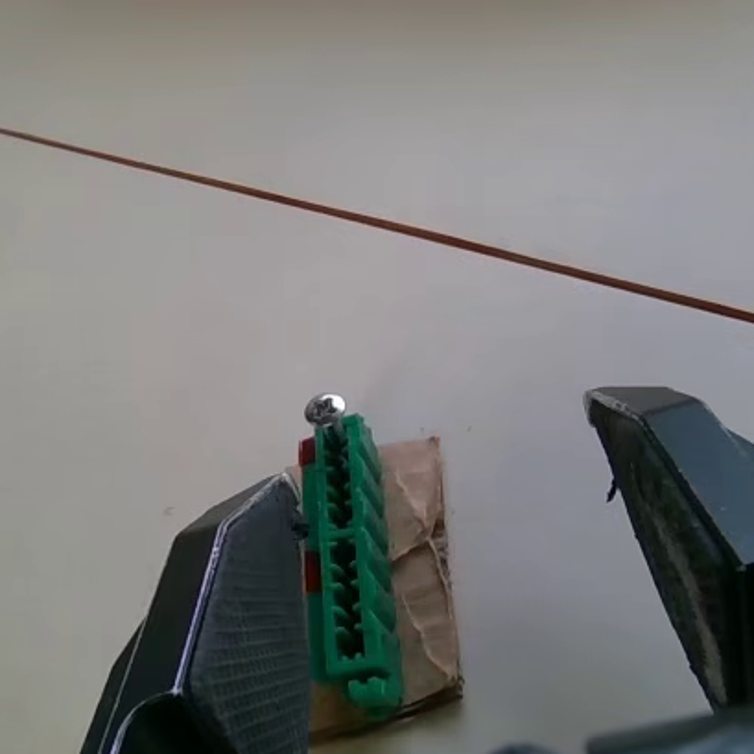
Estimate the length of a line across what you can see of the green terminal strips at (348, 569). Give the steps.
Real size: about 5.7 cm
Endpoints: (334, 396), (360, 707)
Size in the image = sqrt((360 - 334)^2 + (707 - 396)^2) = 312 px
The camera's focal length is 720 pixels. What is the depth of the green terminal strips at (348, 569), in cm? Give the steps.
Depth = focal length * real size / size in the image = 720 * 5.7 / 312 = 13.2 cm
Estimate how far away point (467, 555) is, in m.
0.131
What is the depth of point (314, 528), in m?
0.124
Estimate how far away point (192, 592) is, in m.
0.073
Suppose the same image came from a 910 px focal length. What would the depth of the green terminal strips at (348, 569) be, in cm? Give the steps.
Depth = focal length * real size / size in the image = 910 * 5.7 / 312 = 16.6 cm
